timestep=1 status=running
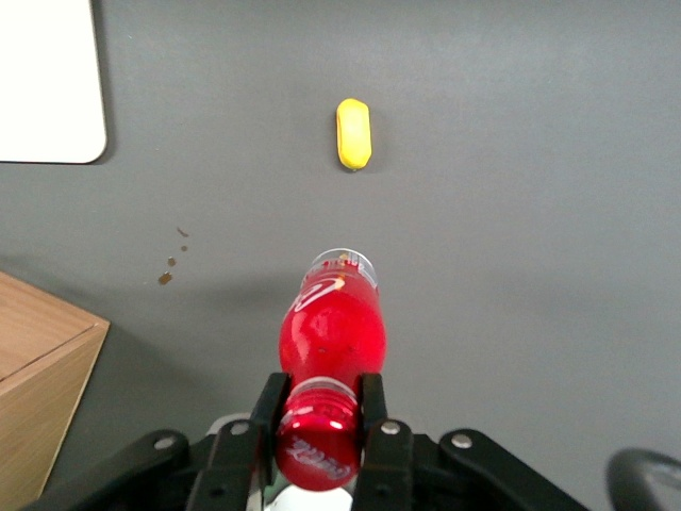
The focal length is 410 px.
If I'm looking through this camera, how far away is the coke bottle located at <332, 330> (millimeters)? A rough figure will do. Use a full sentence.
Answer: Seen from the camera, the coke bottle located at <332, 330> lies at a depth of 161 millimetres.
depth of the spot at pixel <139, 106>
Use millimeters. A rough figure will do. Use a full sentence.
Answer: The photo places the spot at pixel <139, 106> at a depth of 531 millimetres.
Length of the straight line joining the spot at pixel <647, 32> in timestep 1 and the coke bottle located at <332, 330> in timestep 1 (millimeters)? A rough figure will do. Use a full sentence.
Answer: From the spot at pixel <647, 32> in timestep 1 to the coke bottle located at <332, 330> in timestep 1 it is 594 millimetres.
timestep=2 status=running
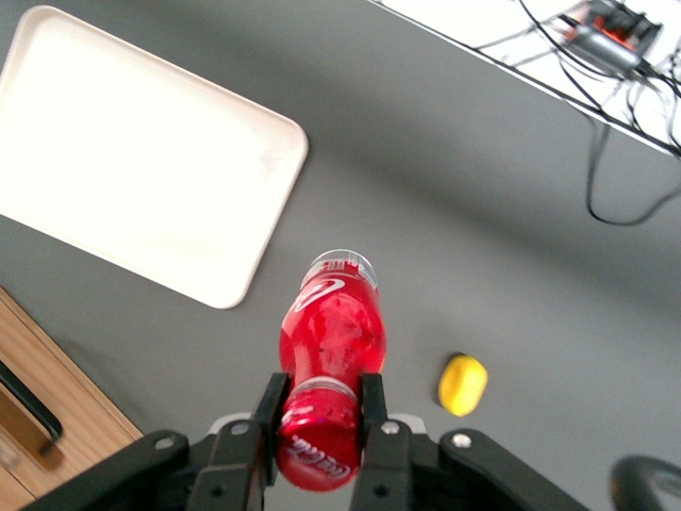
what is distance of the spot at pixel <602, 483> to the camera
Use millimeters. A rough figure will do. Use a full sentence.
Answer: Measured from the camera, the spot at pixel <602, 483> is 616 millimetres away.
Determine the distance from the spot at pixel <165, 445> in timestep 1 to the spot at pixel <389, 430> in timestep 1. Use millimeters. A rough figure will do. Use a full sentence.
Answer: The distance from the spot at pixel <165, 445> in timestep 1 to the spot at pixel <389, 430> in timestep 1 is 57 millimetres.
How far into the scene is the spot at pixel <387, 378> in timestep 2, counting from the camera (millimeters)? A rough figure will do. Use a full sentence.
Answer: Seen from the camera, the spot at pixel <387, 378> in timestep 2 lies at a depth of 584 millimetres.
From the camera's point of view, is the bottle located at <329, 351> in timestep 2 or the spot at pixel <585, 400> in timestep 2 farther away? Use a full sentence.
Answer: Between the spot at pixel <585, 400> in timestep 2 and the bottle located at <329, 351> in timestep 2, the object deeper in the scene is the spot at pixel <585, 400> in timestep 2.
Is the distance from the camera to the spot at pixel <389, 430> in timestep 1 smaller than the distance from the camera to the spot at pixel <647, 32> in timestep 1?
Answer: yes
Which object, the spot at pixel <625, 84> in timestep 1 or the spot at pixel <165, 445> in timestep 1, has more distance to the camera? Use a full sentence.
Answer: Given the spot at pixel <625, 84> in timestep 1 and the spot at pixel <165, 445> in timestep 1, the farther one from the lens is the spot at pixel <625, 84> in timestep 1.
